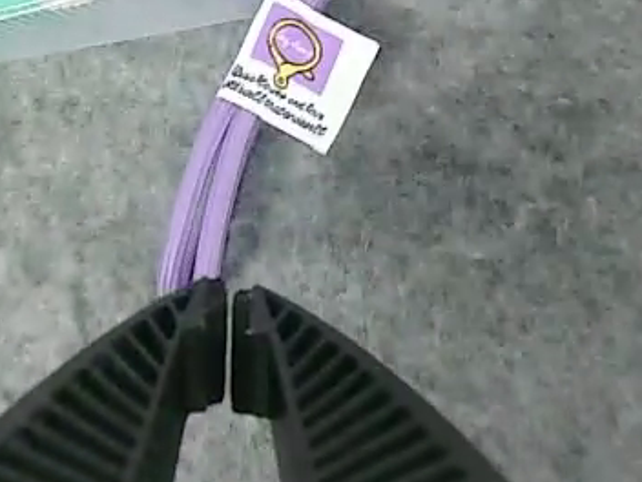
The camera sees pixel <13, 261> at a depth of 225 mm.
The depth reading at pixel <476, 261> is 221 mm.
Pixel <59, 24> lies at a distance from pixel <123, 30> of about 19 mm.
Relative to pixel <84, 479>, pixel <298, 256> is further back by 130 mm.
